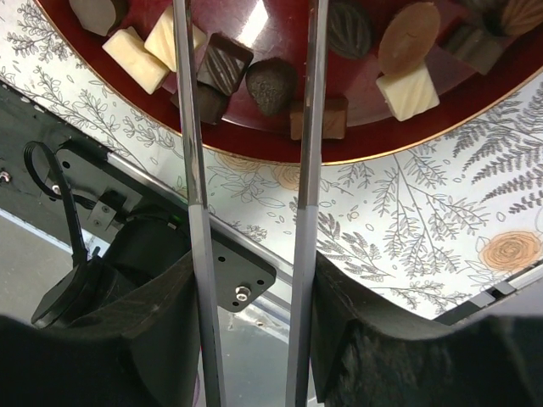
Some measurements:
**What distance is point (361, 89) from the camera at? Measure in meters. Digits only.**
0.221

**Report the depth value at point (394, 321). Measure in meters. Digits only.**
0.073

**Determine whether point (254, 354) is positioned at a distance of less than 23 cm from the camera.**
no

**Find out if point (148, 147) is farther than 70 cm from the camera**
no

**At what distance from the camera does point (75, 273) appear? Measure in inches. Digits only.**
7.6

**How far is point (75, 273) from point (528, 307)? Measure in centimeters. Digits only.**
35.5

